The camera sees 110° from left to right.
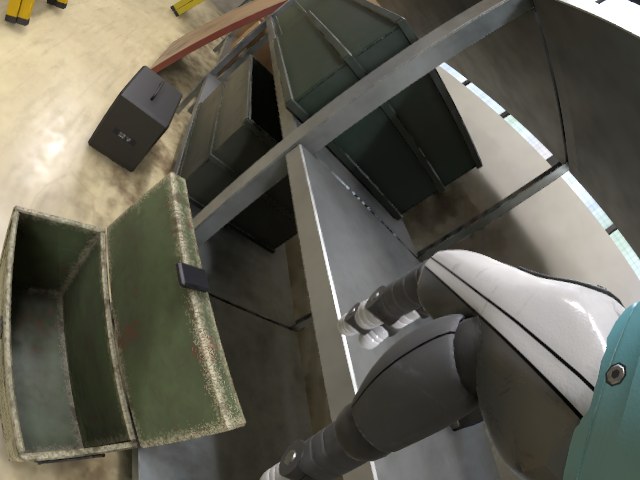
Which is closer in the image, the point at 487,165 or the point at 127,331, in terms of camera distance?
the point at 127,331

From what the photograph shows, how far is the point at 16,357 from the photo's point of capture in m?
0.491

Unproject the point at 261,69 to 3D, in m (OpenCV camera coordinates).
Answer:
(-0.222, -0.648, 1.140)

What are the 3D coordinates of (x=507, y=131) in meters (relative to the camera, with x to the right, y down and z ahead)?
(0.639, -0.370, 0.970)

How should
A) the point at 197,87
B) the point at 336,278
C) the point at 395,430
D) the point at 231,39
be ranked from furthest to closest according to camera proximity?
the point at 231,39, the point at 197,87, the point at 336,278, the point at 395,430

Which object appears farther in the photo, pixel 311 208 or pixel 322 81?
pixel 322 81

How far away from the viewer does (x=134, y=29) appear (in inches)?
64.55

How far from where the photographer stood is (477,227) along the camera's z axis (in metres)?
0.743

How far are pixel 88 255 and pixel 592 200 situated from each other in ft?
4.520

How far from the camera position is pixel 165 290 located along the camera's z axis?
1.497 ft

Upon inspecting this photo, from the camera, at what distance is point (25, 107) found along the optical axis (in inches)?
30.59

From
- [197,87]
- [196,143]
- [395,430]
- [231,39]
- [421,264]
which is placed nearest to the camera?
[395,430]

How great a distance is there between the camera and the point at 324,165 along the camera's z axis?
55.0cm

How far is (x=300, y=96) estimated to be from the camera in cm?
53.5

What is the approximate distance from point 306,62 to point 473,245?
663mm

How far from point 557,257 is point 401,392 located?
864 millimetres

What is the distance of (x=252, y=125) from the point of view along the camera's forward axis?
2.402ft

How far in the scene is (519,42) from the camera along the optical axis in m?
0.485

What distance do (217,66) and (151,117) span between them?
2.197 ft

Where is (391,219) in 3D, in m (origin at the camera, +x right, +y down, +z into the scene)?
(0.170, -0.049, 0.777)

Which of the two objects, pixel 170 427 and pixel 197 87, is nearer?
pixel 170 427

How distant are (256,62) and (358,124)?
29.71 inches

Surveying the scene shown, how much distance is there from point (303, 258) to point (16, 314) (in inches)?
28.77
